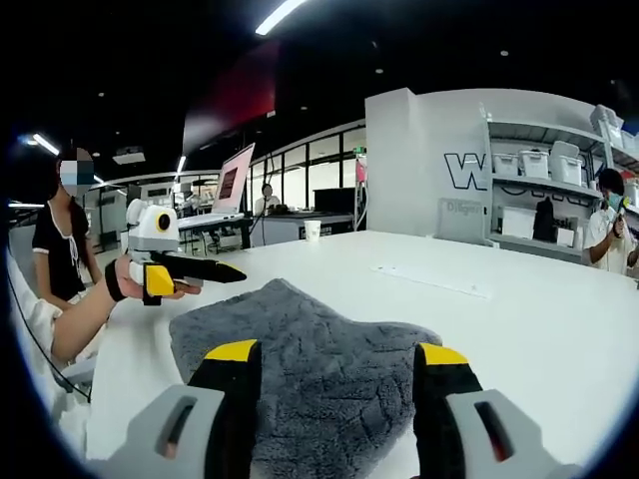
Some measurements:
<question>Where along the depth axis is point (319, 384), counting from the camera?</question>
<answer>approximately 120 millimetres</answer>
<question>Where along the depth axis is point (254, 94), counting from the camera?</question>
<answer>approximately 493 millimetres</answer>
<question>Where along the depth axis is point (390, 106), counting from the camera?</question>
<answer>approximately 2296 millimetres</answer>
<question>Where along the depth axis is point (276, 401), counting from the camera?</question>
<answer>approximately 104 millimetres</answer>
